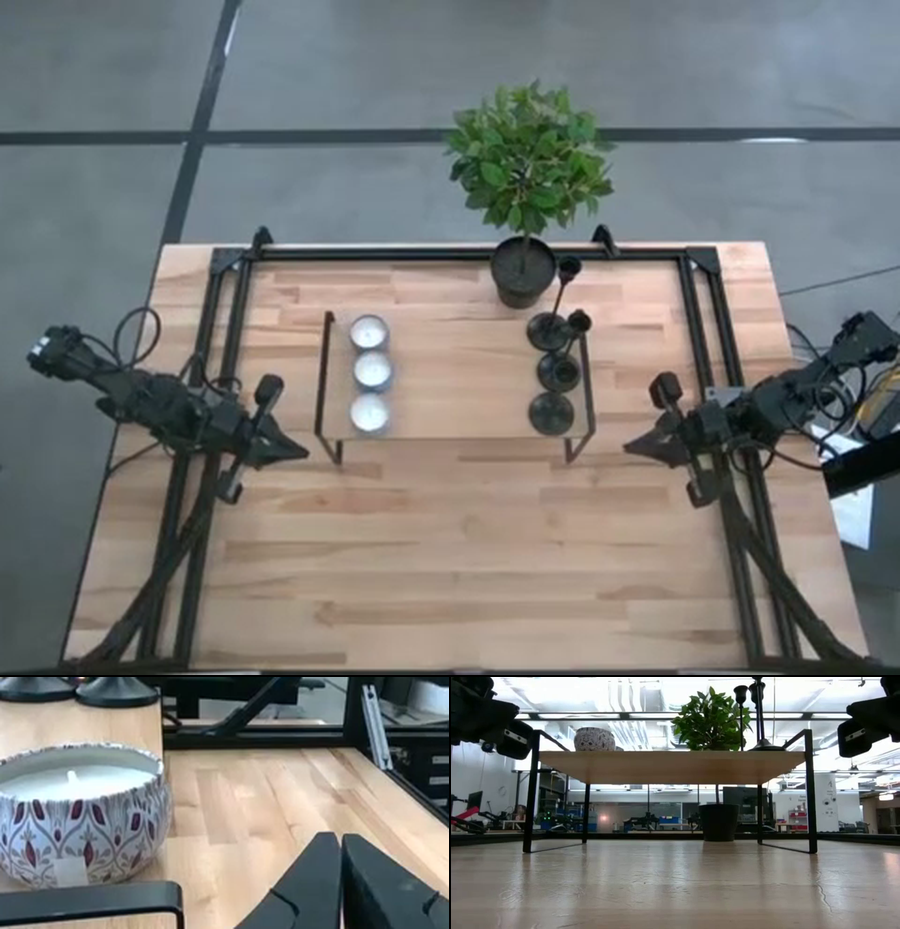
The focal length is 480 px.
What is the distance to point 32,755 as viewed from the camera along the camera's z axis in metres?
0.220

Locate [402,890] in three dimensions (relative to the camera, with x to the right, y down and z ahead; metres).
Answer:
(0.028, 0.014, 0.074)

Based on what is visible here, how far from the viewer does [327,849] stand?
0.309ft

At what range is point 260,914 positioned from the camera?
0.069 metres

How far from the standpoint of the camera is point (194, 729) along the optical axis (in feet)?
2.124

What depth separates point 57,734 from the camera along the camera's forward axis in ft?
1.486

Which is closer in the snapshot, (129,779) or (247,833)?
(129,779)

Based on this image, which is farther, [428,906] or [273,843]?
[273,843]

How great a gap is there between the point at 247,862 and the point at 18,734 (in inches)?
8.97

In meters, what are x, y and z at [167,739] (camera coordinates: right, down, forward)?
(-0.069, -0.082, 0.629)

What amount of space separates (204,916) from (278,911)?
28.6 centimetres

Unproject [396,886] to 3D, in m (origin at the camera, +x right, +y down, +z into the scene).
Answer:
(0.028, 0.014, 0.076)

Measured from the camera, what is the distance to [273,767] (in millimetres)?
573

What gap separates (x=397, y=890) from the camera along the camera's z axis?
7.4 centimetres

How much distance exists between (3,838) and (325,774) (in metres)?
0.419

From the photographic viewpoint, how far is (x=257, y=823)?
0.458 meters

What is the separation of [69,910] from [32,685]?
19.24 inches

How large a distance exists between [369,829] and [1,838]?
0.338 m

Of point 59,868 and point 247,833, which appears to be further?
point 247,833

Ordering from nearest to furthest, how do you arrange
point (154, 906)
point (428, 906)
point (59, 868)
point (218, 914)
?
point (428, 906) → point (154, 906) → point (59, 868) → point (218, 914)

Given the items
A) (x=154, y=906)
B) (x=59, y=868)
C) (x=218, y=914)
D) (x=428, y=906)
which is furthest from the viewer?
(x=218, y=914)

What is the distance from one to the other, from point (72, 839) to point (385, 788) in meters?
0.413

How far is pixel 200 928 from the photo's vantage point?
33.8 centimetres
